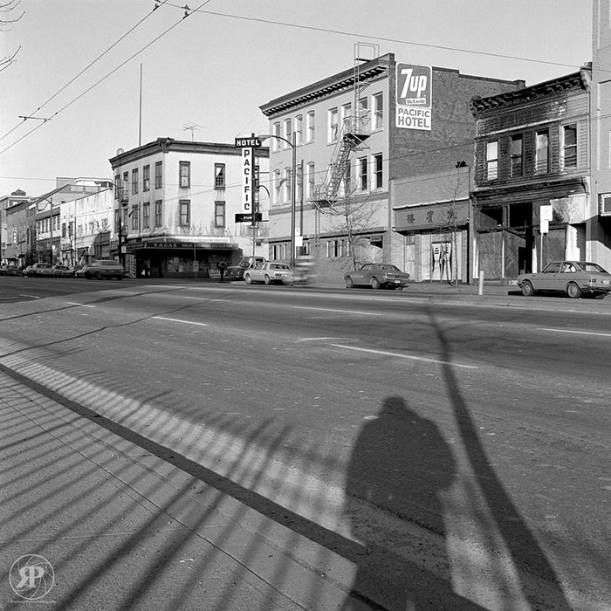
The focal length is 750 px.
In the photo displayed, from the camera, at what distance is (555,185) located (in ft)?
112

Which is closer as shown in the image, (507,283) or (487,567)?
(487,567)

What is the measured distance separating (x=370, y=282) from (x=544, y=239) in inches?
332

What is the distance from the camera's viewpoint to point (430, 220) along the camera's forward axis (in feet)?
137

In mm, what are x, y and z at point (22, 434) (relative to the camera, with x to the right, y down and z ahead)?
(-2458, 1117, 6492)

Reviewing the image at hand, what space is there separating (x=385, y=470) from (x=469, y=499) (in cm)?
79

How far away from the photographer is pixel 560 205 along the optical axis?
3375cm

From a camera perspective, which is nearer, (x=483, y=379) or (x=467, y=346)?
(x=483, y=379)

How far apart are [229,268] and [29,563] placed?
175 ft

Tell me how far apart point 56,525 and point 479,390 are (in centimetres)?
476

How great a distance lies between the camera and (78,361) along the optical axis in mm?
10945

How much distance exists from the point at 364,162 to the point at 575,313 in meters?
32.0

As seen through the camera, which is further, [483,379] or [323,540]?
[483,379]

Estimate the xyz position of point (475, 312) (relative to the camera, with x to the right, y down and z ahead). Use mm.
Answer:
(3808, 166, 16781)

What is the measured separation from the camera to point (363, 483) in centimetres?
493

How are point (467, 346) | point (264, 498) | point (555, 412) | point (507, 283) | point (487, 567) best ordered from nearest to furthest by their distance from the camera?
1. point (487, 567)
2. point (264, 498)
3. point (555, 412)
4. point (467, 346)
5. point (507, 283)

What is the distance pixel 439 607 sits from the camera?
3221mm

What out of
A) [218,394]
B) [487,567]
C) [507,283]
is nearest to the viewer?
[487,567]

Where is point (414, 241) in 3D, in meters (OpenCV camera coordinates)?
(6.38, -3.77, 43.94)

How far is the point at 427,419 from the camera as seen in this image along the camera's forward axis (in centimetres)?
658

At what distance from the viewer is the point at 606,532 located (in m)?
3.96

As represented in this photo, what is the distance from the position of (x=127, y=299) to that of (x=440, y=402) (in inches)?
739

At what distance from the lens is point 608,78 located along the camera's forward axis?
106 ft
